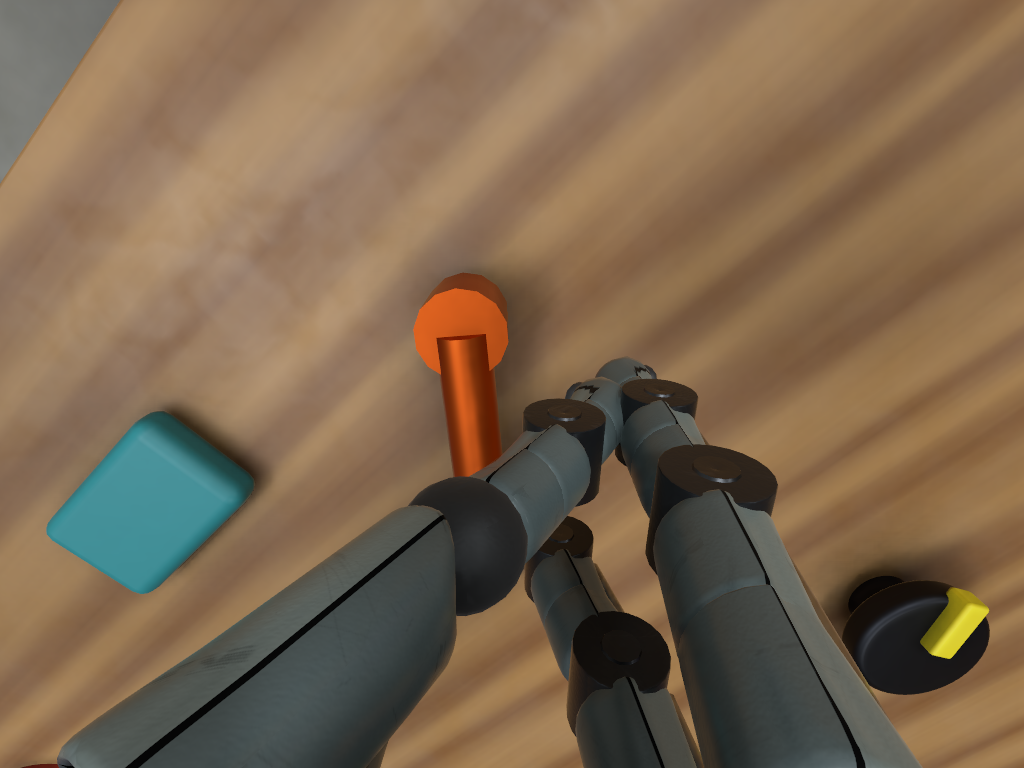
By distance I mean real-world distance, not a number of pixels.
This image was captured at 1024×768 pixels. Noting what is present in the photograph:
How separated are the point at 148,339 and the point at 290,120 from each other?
0.119m

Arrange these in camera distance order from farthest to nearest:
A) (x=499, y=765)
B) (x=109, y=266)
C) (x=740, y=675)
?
1. (x=499, y=765)
2. (x=109, y=266)
3. (x=740, y=675)

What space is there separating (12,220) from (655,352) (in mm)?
282

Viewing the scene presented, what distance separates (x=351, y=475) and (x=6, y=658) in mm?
249

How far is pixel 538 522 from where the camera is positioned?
7.8 cm

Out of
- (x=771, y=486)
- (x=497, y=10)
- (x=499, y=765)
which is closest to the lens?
(x=771, y=486)

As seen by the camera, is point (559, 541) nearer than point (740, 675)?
No

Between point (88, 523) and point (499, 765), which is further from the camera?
point (499, 765)

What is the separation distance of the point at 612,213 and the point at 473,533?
0.183m

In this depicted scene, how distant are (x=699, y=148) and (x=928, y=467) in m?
0.202

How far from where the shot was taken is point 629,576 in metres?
0.290

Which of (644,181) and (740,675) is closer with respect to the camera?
(740,675)

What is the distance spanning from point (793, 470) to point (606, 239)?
15.4 centimetres

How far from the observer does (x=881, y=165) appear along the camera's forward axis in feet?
0.700

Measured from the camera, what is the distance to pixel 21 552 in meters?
0.280

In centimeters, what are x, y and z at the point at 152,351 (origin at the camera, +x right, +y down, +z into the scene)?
(-16.5, -1.5, 23.9)

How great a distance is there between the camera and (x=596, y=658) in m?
0.092

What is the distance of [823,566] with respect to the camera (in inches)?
11.36

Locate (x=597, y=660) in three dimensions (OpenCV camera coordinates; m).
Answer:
(0.015, 0.048, 0.091)

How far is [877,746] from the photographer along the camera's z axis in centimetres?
4.2

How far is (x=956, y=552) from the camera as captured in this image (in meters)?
0.286

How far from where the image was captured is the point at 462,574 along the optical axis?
2.64 inches

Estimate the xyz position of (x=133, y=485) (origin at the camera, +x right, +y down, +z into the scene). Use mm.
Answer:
(-174, 47, 240)
